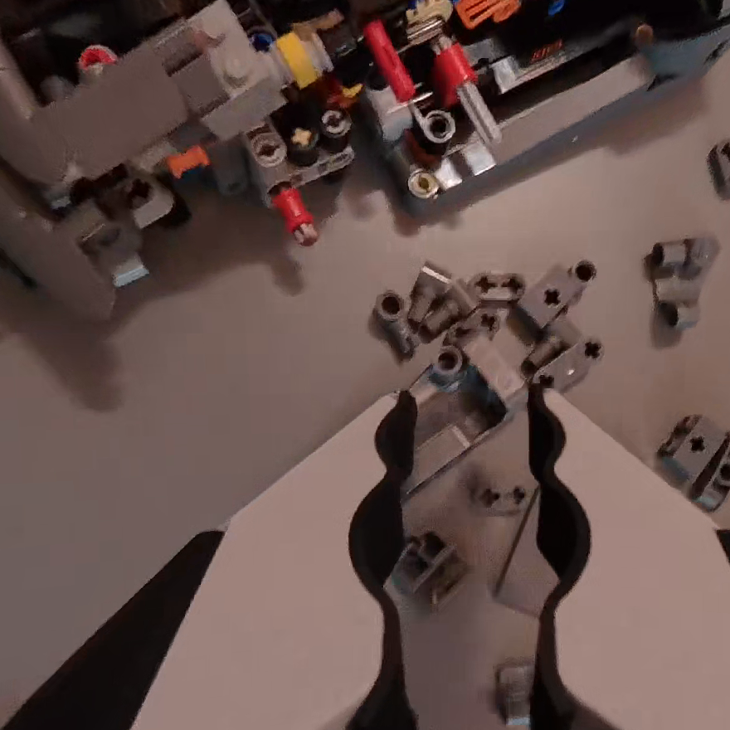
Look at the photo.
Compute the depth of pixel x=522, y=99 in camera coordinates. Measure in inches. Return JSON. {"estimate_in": 7.5}
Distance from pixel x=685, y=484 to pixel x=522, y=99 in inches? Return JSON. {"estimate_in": 4.6}
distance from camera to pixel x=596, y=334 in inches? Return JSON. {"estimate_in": 7.3}
